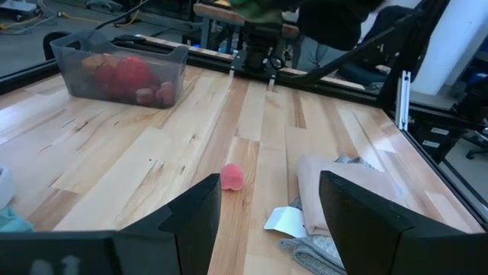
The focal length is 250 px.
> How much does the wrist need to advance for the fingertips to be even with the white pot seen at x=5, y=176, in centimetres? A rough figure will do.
10
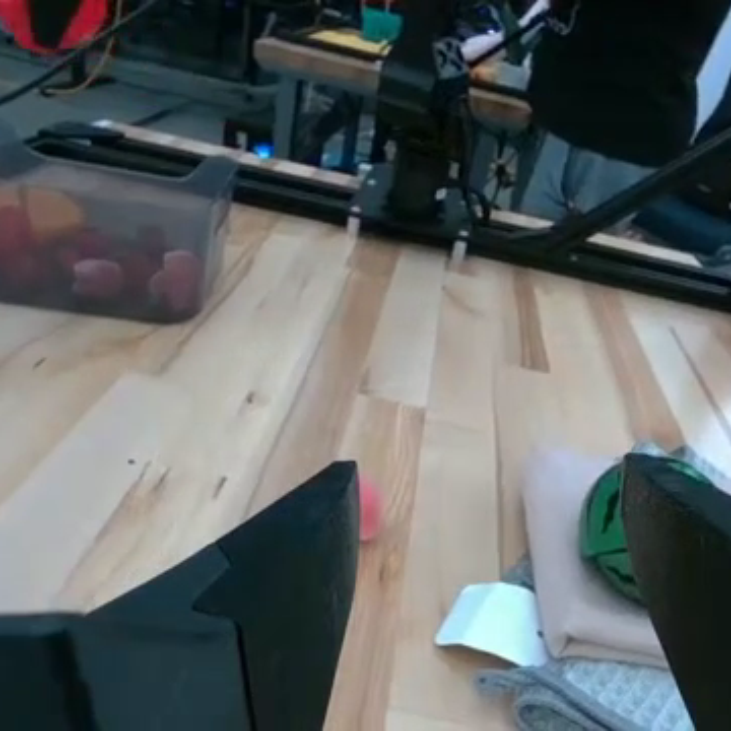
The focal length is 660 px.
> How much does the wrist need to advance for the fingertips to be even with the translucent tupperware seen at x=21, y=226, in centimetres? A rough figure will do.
29
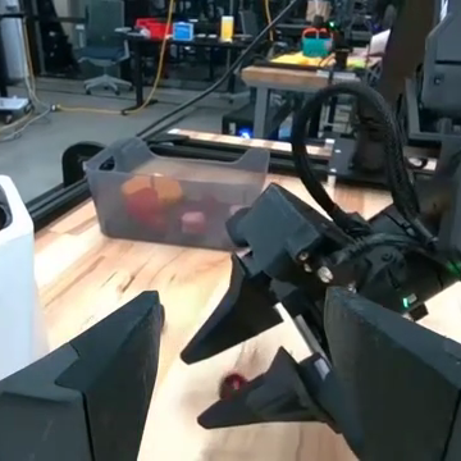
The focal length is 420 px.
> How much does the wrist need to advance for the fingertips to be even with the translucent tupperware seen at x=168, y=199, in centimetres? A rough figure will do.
33
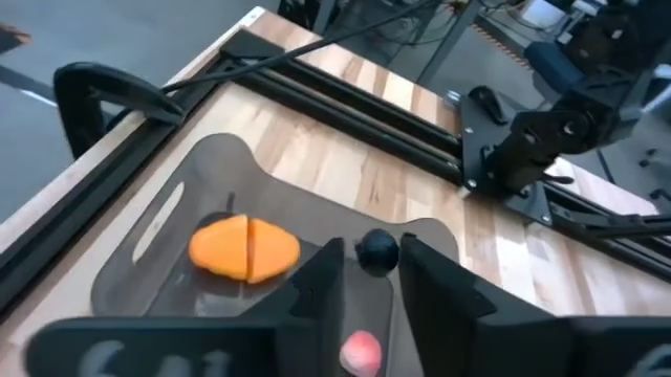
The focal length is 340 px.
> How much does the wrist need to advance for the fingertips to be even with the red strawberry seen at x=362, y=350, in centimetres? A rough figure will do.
7
